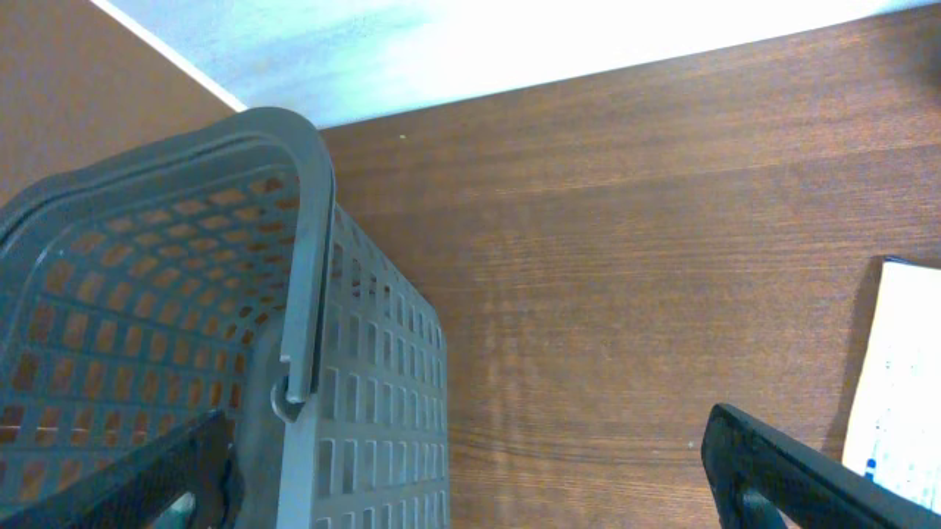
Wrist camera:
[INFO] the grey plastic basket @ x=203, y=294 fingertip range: 17.1 in.
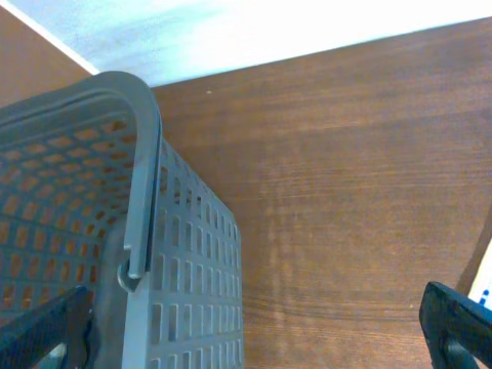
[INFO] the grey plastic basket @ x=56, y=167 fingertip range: 14.9 in.
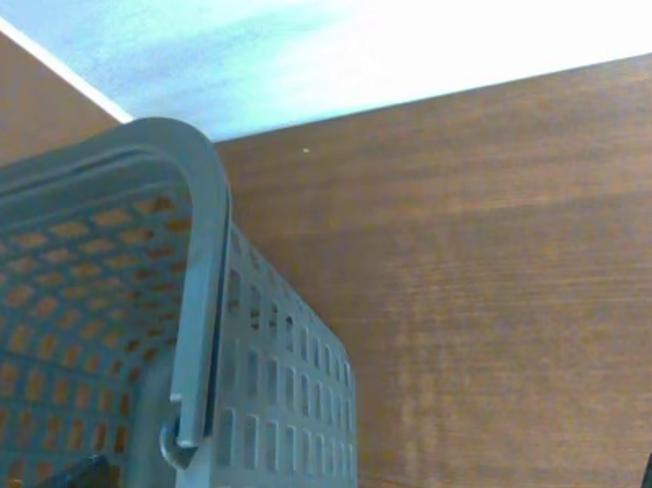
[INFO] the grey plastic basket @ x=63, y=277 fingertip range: 15.3 in.
